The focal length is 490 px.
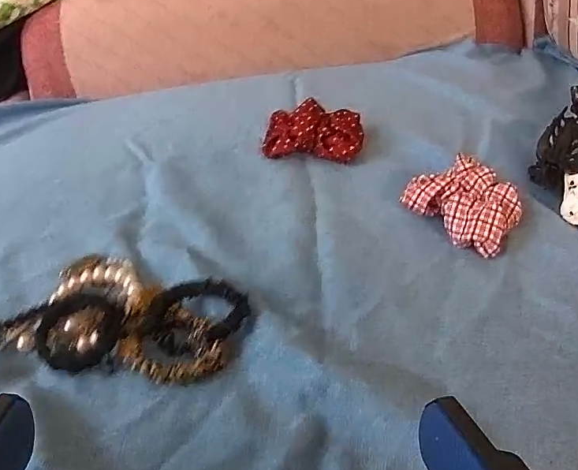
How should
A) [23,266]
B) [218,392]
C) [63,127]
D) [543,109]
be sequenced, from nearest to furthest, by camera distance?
[218,392] → [23,266] → [543,109] → [63,127]

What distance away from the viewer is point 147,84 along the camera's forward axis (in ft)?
2.240

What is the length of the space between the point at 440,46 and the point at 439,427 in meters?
0.693

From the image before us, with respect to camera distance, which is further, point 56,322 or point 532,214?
point 532,214

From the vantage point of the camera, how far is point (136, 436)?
0.707 ft

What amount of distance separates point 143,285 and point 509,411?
0.237 metres

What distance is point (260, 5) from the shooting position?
64.6 centimetres

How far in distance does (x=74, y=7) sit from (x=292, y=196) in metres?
0.525

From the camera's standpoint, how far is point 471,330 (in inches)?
10.10

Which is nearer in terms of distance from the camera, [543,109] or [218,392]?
[218,392]

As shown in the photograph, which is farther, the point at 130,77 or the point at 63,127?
the point at 130,77

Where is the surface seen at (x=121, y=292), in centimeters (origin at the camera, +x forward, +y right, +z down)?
(30.6, -11.0, 3.8)

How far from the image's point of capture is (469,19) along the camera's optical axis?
2.164 feet

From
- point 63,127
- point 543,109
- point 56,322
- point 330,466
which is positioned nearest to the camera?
point 330,466

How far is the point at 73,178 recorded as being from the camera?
45.1cm

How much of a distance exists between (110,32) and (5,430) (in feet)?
2.270

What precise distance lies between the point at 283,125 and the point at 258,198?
0.085 meters

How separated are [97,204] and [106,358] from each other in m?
0.189

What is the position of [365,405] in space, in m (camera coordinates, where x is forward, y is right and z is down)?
(0.221, 0.038, 0.081)

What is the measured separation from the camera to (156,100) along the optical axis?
1.973 feet

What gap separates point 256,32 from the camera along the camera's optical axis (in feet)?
2.164

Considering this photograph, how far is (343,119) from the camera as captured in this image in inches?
16.77

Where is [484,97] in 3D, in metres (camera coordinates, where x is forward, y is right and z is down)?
(0.503, 0.225, -0.156)
